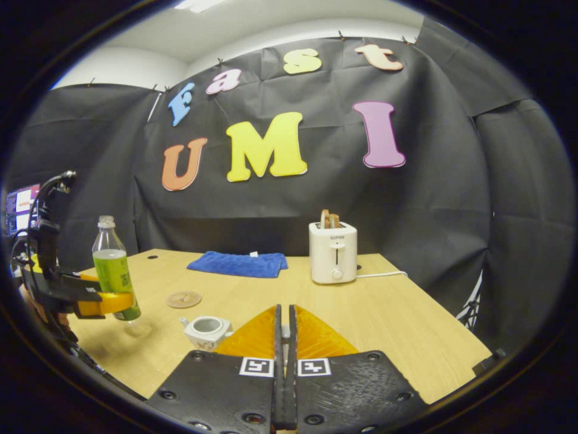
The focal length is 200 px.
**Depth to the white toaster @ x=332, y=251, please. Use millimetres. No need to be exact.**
The white toaster @ x=332, y=251 is at a depth of 499 millimeters.

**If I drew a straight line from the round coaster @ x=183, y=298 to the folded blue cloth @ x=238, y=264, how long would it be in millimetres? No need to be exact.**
From the round coaster @ x=183, y=298 to the folded blue cloth @ x=238, y=264 it is 288 millimeters.

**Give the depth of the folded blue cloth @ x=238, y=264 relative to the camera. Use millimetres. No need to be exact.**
The estimated depth of the folded blue cloth @ x=238, y=264 from the camera is 672 millimeters.

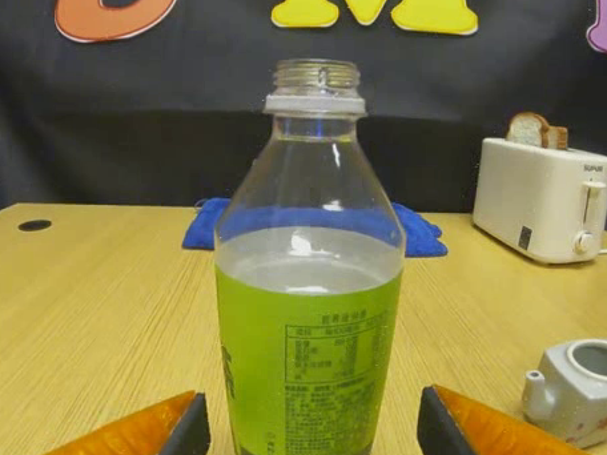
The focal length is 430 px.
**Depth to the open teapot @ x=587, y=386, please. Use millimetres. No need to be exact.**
The open teapot @ x=587, y=386 is at a depth of 146 millimeters.

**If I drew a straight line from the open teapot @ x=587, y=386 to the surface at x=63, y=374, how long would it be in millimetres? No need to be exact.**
From the open teapot @ x=587, y=386 to the surface at x=63, y=374 it is 304 millimeters.

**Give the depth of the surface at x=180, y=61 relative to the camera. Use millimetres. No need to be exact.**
The estimated depth of the surface at x=180, y=61 from the camera is 594 millimeters.

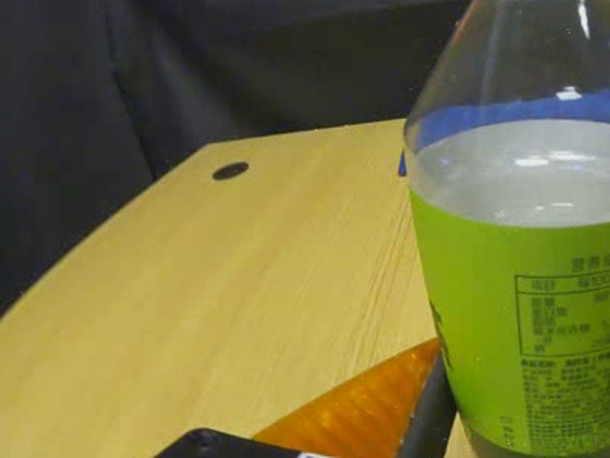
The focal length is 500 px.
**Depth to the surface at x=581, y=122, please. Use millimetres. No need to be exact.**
The surface at x=581, y=122 is at a depth of 70 millimeters.

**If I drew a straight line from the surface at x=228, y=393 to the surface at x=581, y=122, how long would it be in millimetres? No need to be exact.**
From the surface at x=228, y=393 to the surface at x=581, y=122 it is 276 millimeters.

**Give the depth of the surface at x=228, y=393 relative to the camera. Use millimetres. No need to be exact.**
The estimated depth of the surface at x=228, y=393 from the camera is 287 millimeters.

